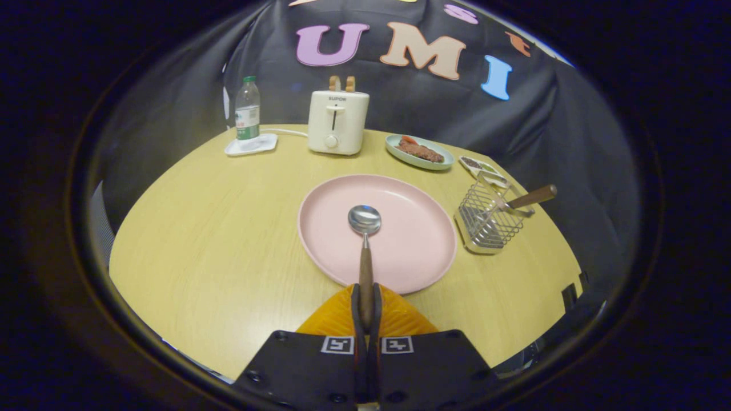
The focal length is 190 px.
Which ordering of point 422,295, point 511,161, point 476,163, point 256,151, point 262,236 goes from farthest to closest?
1. point 511,161
2. point 476,163
3. point 256,151
4. point 262,236
5. point 422,295

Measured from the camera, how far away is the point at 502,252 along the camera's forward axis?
9.96 inches

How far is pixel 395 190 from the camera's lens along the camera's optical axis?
0.999ft

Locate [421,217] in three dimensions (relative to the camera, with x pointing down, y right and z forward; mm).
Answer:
(7, 79, 273)

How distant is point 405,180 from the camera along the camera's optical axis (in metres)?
0.373

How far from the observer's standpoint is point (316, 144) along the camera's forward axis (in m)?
0.373

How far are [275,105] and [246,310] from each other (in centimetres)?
81.0

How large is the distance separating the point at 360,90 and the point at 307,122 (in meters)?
0.261

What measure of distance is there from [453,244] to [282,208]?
237 mm

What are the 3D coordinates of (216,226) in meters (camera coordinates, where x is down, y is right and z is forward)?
(0.021, -0.212, 0.194)

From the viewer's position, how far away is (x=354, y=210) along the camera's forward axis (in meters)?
0.246

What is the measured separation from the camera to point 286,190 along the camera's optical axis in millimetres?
280

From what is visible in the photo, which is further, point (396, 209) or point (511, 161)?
point (511, 161)

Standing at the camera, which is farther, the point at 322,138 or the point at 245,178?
the point at 322,138

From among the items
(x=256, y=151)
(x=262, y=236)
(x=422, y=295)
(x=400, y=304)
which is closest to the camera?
(x=400, y=304)

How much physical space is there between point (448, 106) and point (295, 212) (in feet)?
2.471

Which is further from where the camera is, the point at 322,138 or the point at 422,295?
the point at 322,138

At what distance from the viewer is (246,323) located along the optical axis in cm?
11.6

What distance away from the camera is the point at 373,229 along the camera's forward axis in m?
0.232

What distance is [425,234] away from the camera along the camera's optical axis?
24.8 cm

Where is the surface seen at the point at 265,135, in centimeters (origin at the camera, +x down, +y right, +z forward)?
(-26.0, -30.0, 43.9)

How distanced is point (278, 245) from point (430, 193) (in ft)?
0.944

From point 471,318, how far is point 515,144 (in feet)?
3.158
